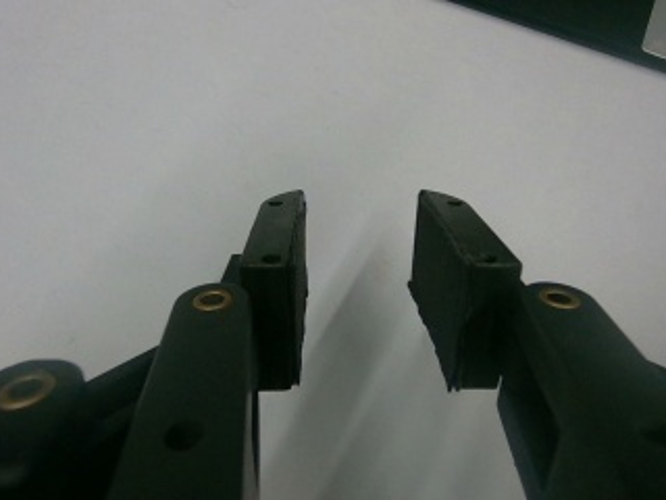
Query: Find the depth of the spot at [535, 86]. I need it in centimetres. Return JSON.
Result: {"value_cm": 16.4}
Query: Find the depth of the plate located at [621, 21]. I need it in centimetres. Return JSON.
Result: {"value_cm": 17.4}
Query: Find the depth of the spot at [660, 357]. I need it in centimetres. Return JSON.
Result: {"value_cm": 12.5}
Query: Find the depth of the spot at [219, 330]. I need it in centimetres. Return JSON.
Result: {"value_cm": 6.9}
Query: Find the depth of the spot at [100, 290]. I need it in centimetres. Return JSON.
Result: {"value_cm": 13.0}
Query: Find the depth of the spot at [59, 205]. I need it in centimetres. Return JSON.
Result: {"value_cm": 14.1}
